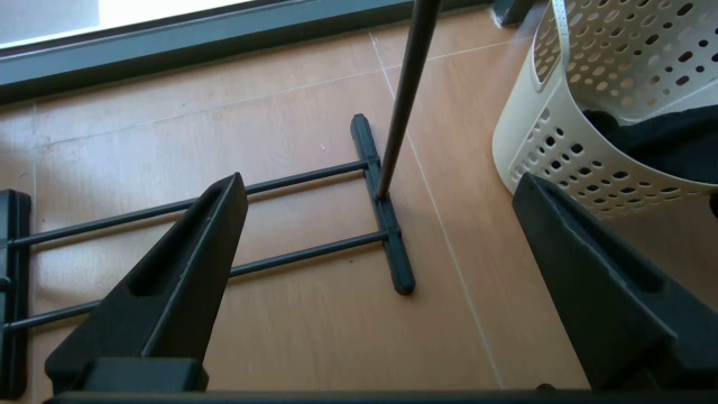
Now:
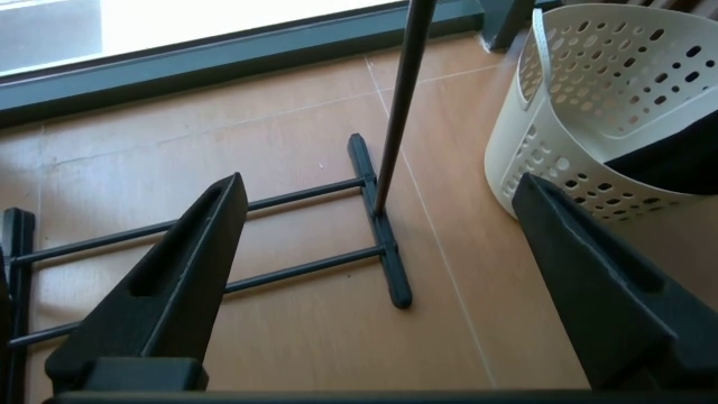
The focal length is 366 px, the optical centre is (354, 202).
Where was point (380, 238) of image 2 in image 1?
[383, 223]
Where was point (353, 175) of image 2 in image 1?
[356, 158]
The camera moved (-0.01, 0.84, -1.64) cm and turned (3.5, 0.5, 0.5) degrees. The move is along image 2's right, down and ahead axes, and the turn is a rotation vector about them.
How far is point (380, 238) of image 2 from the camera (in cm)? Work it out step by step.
In image 1: (383, 223)
Lens distortion: small
Without the rotation = (383, 223) rotated by (-3.5, -0.5, -0.5) degrees = (380, 245)
Disparity in y = 245 - 238 = 7 px, too small to triangulate
Depth by eye ~ 52.3 cm
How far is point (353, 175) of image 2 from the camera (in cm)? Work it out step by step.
In image 1: (356, 158)
Lens distortion: small
Without the rotation = (356, 158) rotated by (-3.5, -0.5, -0.5) degrees = (353, 181)
Disparity in y = 181 - 175 = 6 px, too small to triangulate
Depth by eye ~ 57.3 cm
